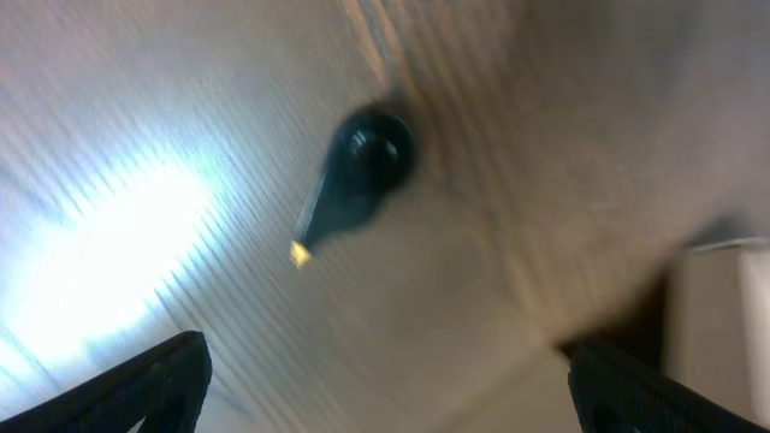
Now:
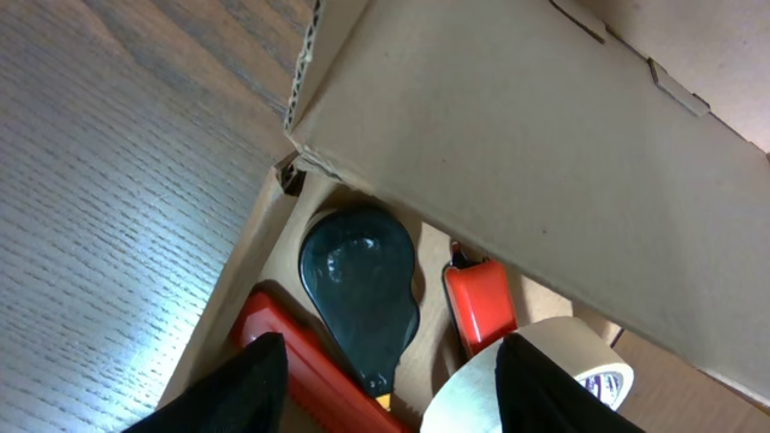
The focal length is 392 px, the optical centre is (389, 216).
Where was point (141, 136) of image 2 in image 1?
[484, 314]
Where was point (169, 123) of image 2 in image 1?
[499, 310]
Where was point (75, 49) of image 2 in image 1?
[480, 267]
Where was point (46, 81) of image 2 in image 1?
[461, 278]
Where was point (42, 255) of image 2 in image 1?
[412, 358]
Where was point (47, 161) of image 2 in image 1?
[440, 315]
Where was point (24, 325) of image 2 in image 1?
[385, 390]
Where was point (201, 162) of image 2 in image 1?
[502, 333]
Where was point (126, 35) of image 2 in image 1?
[504, 266]
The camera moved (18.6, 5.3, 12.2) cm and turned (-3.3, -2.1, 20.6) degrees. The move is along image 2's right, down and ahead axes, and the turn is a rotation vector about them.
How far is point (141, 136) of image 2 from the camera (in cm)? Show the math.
Match in image 1: (484, 314)
Lens distortion: small
Without the rotation = (484, 314) rotated by (3.3, 2.1, -20.6) degrees = (523, 250)
Parallax in x = 523 - 141 = 382 px
Pixels from centre = 523 - 389 = 134 px
Depth = (focal length × move right - pixels from centre × move ahead) / parallax = (392 × 18.6 - 134 × 12.2) / 382 = (7291.2 - 1634.8) / 382 = 5656.4 / 382 = 14.8 cm
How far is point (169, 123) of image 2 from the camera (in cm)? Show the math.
Match in image 1: (499, 310)
Lens distortion: small
Without the rotation = (499, 310) rotated by (3.3, 2.1, -20.6) degrees = (536, 241)
Parallax in x = 536 - 169 = 367 px
Pixels from centre = 536 - 389 = 147 px
Depth = (focal length × move right - pixels from centre × move ahead) / parallax = (392 × 18.6 - 147 × 12.2) / 367 = (7291.2 - 1793.4) / 367 = 5497.8 / 367 = 15.0 cm
